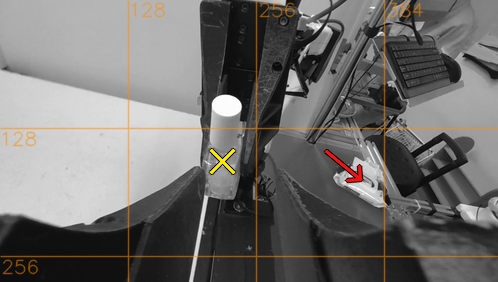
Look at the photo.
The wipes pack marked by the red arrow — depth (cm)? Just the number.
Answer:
77.8
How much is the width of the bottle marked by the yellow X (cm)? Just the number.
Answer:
2.0
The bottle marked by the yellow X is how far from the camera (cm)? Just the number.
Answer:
15.2
